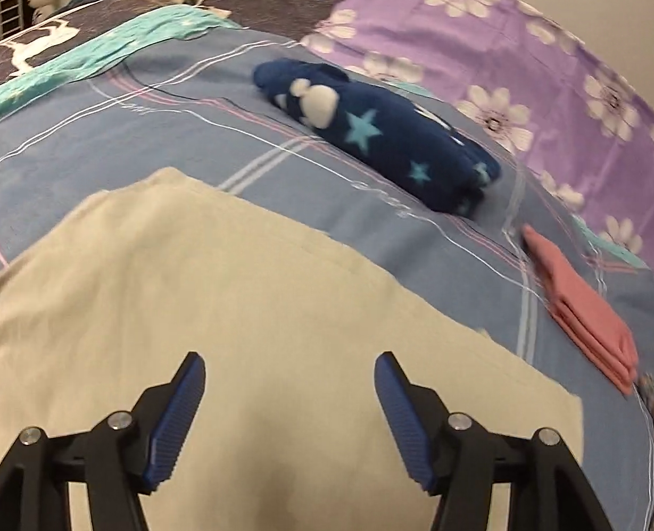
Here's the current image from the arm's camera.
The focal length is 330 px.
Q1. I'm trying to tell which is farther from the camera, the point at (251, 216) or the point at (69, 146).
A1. the point at (69, 146)

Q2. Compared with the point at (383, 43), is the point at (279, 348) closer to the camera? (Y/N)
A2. Y

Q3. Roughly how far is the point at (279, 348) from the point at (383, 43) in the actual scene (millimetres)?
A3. 954 mm

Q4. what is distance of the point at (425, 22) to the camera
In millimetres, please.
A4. 751 mm

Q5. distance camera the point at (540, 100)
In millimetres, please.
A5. 726 mm

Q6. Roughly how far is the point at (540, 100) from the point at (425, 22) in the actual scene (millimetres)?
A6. 409 mm

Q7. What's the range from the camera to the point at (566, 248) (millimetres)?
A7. 543 mm

